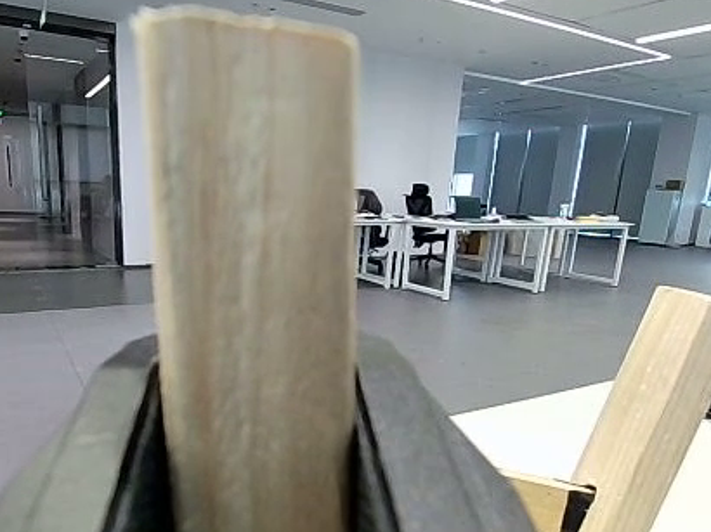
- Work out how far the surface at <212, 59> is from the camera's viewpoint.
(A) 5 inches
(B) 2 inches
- (B)
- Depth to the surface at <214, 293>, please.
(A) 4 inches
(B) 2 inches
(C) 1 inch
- (B)
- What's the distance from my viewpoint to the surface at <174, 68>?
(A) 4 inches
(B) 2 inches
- (B)
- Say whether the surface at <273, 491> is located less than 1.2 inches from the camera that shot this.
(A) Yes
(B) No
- (B)
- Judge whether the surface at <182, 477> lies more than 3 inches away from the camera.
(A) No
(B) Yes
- (A)
